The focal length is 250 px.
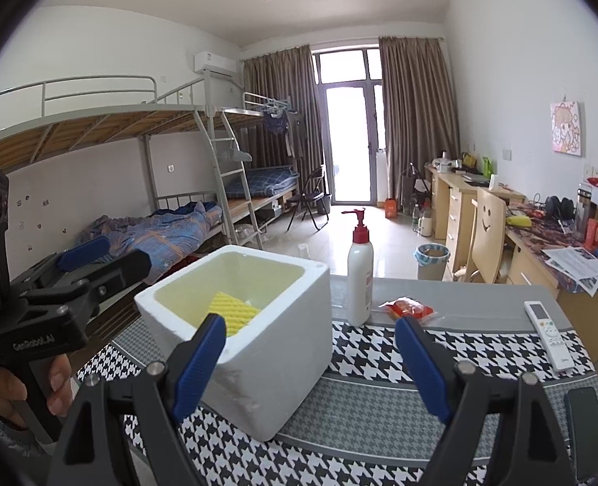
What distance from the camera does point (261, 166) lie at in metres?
4.13

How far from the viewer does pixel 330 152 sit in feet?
12.57

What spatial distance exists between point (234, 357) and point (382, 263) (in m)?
2.14

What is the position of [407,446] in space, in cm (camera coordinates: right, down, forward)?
(12.1, 23.1, 19.3)

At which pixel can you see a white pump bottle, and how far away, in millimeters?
[361, 282], 377 millimeters

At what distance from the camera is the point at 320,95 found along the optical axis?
352.7 centimetres

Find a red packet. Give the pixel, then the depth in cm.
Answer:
(408,308), 39.7 cm

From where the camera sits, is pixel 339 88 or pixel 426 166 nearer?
pixel 426 166

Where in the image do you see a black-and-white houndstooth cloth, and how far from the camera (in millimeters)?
(465, 351), 304 millimeters

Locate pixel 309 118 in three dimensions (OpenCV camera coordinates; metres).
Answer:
(0.146, -1.936, 3.570)

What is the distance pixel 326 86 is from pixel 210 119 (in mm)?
2476

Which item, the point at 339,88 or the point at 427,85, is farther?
the point at 339,88

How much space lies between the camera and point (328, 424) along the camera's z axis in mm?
244

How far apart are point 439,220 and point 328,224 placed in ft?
4.69

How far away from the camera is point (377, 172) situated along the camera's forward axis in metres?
3.73

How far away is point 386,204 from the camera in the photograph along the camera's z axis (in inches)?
129.62

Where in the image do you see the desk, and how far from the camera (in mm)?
[371, 400], 268 mm

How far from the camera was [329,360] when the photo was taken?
0.34 m

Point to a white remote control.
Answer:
[548, 335]

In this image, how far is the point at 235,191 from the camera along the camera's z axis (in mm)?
3260

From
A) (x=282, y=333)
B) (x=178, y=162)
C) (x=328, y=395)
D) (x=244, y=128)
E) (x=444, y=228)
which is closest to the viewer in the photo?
(x=282, y=333)
